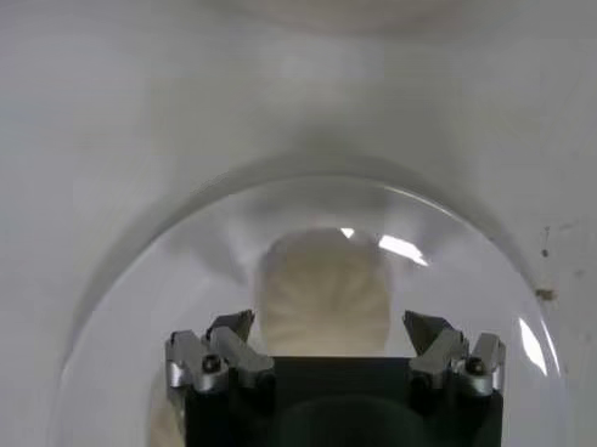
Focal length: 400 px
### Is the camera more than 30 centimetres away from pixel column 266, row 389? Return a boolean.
false

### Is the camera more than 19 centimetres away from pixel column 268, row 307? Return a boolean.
true

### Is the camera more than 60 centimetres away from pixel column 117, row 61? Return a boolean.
false

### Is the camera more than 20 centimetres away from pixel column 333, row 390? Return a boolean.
false

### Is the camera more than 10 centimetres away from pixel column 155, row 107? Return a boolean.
true

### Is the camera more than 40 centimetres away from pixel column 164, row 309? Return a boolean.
false

